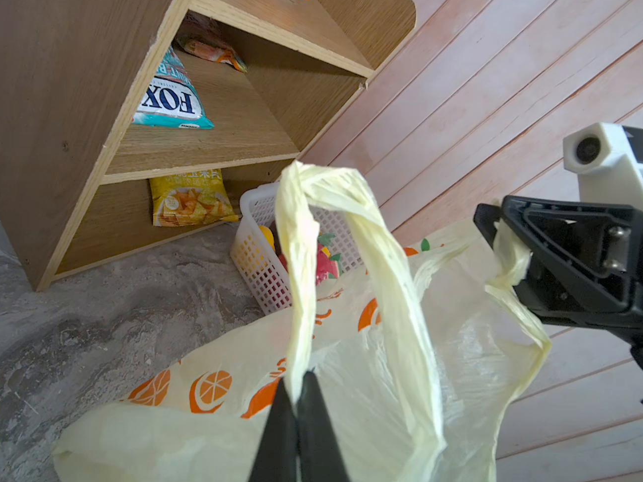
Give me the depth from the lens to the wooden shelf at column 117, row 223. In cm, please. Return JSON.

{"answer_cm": 41.5}

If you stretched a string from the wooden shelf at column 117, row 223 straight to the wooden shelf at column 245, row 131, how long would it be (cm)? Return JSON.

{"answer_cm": 19.2}

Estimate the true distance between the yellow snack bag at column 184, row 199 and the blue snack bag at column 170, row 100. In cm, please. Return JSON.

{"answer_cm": 19.0}

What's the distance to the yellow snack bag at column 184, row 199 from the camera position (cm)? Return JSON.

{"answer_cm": 48.2}

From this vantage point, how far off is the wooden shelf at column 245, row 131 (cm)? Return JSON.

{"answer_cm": 43.7}

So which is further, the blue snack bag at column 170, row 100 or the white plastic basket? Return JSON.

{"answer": "white plastic basket"}

